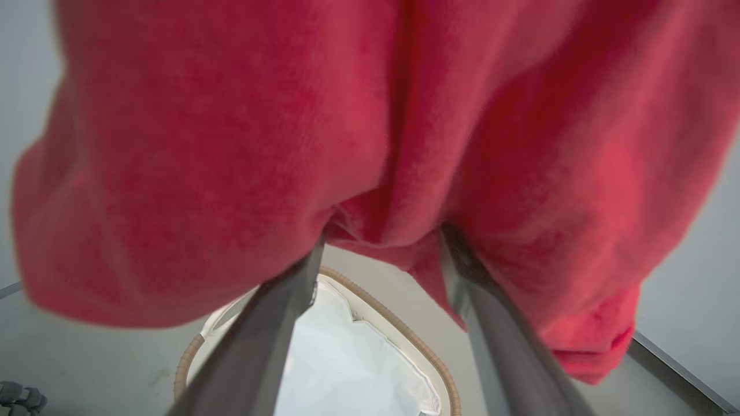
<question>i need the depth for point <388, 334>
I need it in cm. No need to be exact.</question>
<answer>37 centimeters</answer>
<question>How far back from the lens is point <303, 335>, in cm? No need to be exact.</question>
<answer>43 centimeters</answer>
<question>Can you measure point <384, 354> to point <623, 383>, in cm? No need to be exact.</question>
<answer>49 centimeters</answer>
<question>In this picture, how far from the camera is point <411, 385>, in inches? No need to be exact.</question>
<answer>14 inches</answer>
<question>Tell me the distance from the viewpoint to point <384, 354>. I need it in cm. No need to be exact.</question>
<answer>39 centimeters</answer>
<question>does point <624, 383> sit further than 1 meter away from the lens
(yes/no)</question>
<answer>no</answer>
